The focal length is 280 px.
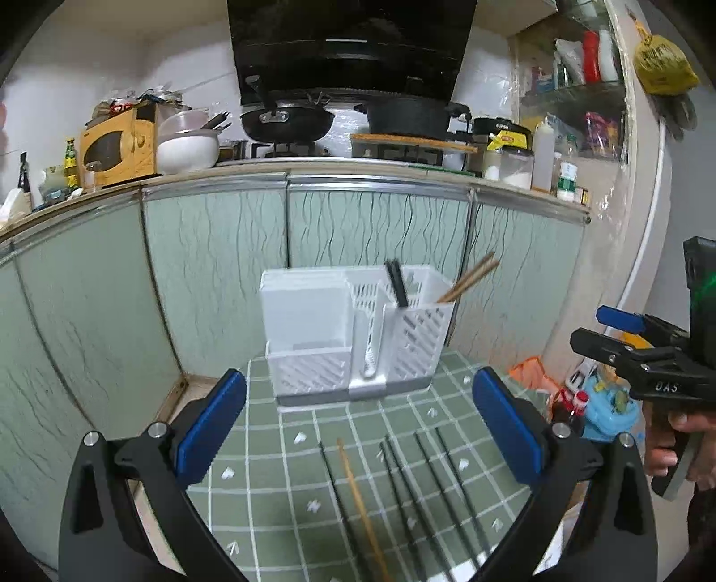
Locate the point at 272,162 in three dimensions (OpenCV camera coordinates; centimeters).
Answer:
(-21.8, -34.1, 62.0)

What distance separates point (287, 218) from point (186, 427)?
0.61 m

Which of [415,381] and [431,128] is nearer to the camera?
[415,381]

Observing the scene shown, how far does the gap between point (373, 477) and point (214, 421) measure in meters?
0.27

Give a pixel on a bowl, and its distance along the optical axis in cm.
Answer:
(188, 150), 52.9 cm

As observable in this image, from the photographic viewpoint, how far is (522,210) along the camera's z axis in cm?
60.8

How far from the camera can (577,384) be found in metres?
0.65

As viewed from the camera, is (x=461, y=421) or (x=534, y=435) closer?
(x=534, y=435)

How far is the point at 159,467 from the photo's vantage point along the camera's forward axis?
0.157 feet

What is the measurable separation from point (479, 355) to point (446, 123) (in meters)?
0.77

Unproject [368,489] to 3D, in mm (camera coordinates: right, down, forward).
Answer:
(12, 223, 263)

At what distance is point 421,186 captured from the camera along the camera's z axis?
1.965 ft

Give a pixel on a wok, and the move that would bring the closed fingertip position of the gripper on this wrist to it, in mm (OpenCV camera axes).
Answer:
(286, 121), offset (-208, -548, 539)

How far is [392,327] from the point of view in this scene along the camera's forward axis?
33.5 cm

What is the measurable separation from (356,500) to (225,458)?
6.67 inches

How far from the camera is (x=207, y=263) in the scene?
2.187ft

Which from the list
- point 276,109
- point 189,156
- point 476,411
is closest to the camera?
point 476,411

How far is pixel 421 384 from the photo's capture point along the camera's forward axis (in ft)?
1.32

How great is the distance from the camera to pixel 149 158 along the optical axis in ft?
2.20

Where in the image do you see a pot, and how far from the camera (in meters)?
[407, 116], 0.711 meters

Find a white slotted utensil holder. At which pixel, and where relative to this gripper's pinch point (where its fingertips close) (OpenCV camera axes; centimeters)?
(353, 331), offset (-0.5, 0.7, 19.8)

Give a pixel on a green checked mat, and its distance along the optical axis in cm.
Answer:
(286, 483), 25.9 cm
